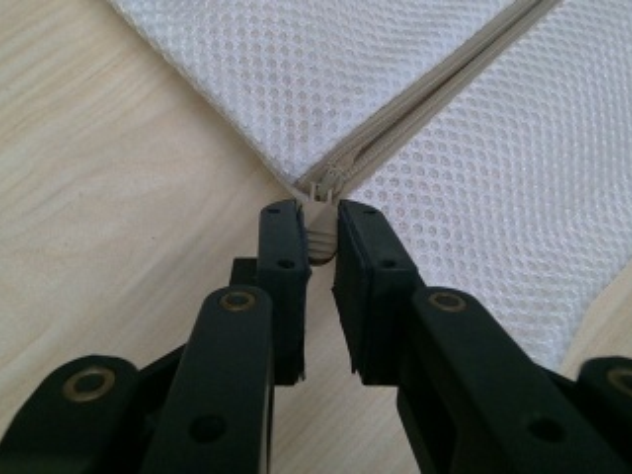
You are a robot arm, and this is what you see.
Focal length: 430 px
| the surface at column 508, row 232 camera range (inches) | 5.4 |
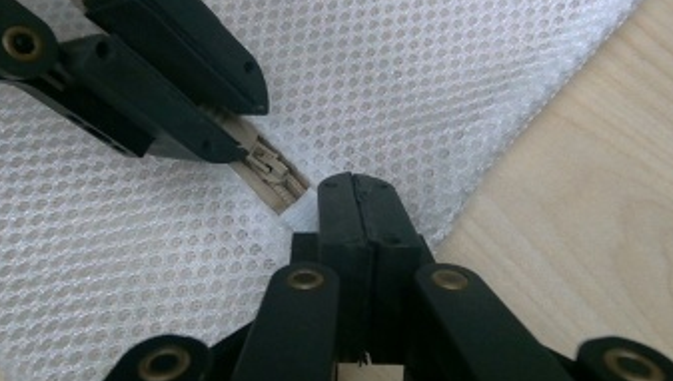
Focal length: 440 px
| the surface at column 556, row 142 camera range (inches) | 5.0 |
